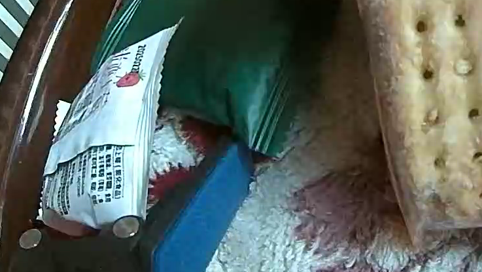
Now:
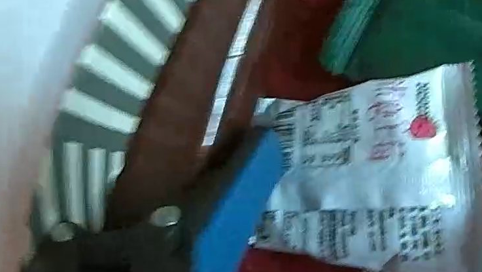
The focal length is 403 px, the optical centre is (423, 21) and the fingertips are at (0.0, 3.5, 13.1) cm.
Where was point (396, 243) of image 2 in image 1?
[88, 185]
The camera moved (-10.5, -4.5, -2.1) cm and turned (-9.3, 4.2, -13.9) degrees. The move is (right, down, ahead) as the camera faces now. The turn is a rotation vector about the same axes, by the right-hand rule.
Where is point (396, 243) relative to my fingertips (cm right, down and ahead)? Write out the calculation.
Same point in image 1: (88, 185)
Lens distortion: too large to triangulate
Depth ≈ 9.6 cm
Right of the camera ≈ -0.7 cm
Down from the camera ≈ 5.9 cm
Offset = (right, down, depth) − fingertips = (-0.7, 5.9, 9.6) − (0.0, 3.5, 13.1) = (-0.7, 2.4, -3.5) cm
If I closed now, would that point be between the fingertips? maybe
